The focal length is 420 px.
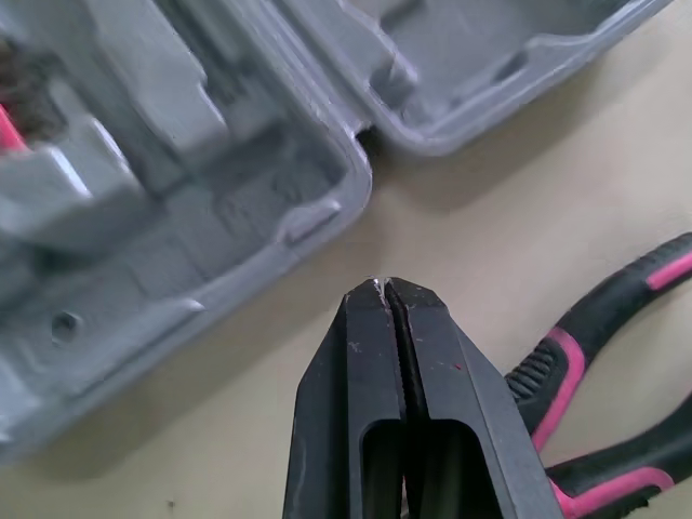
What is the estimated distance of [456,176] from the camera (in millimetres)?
126

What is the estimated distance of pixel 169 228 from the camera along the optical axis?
0.380 ft

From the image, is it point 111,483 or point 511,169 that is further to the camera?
point 511,169

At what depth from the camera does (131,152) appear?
11.7 centimetres

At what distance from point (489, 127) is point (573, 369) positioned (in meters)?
0.074

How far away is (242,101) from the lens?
117 mm

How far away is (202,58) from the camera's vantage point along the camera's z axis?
0.117 meters

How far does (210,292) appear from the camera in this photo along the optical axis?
4.12 inches

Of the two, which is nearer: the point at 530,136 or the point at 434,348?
the point at 434,348

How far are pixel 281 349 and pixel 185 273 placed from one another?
0.033 meters

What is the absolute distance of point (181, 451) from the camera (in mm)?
106

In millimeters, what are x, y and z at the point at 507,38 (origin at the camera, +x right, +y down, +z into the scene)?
(52, -71, 136)

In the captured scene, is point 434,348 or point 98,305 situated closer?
point 434,348

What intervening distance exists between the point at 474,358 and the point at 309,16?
112 millimetres

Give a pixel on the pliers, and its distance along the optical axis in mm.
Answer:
(607,325), 119 mm

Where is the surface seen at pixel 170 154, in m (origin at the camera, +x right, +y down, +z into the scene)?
(-0.050, -0.029, 0.118)

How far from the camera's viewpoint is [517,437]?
5.6 cm

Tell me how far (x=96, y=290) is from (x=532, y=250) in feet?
0.403
